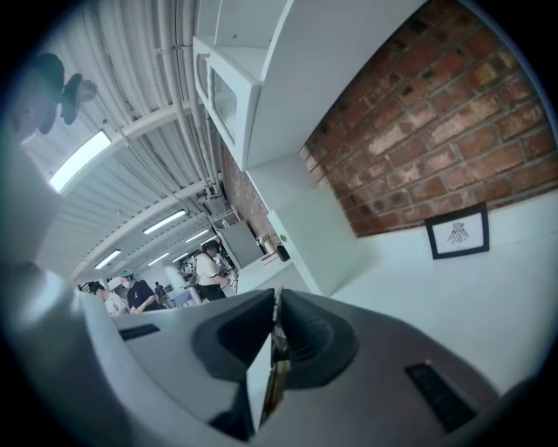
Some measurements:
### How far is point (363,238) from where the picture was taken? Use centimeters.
It's about 43.8 centimeters away.

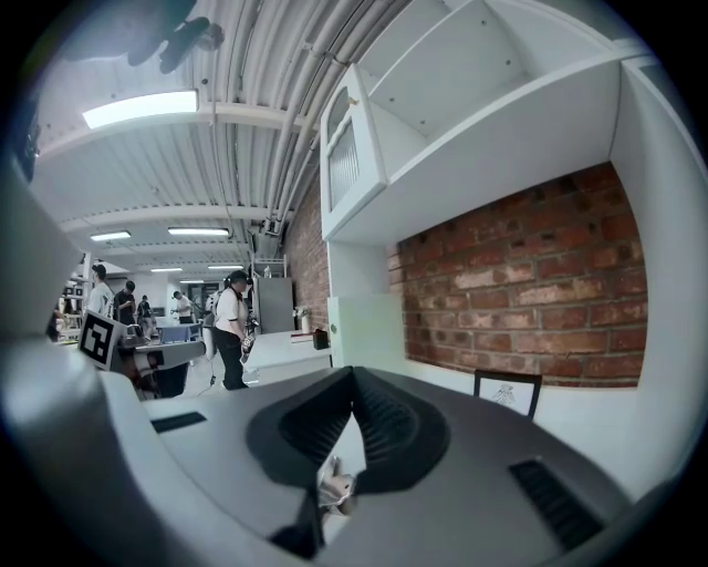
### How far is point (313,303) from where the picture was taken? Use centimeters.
It's about 171.1 centimeters away.

